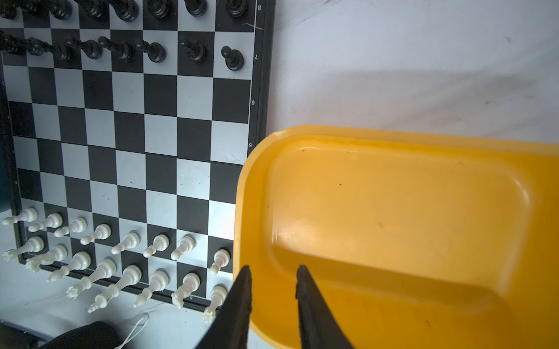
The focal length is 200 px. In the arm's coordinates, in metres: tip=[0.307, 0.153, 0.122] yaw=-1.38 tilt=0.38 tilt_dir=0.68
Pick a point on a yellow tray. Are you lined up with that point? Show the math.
Yellow tray: at (393, 212)
Where the gripper would land: (289, 204)
Error right in the picture ≈ 0.096 m
Error up in the picture ≈ -0.001 m
Picture right, in the arm's axes = (cos(yaw), sin(yaw)) = (cos(-1.38), sin(-1.38)) = (0.190, -0.982)
Picture up, in the arm's axes = (-sin(yaw), cos(yaw)) = (0.982, 0.190)
Move = error right × picture right + error up × picture up = 0.096 × (0.190, -0.982) + (-0.001) × (0.982, 0.190) = (0.017, -0.094) m
Goal = tip + move = (0.307, 0.153) + (0.017, -0.094) = (0.324, 0.059) m
Length of the move = √(0.017² + (-0.094)²) = 0.096 m
Lined up (within 0.02 m)? 0.096 ≥ 0.02, so no
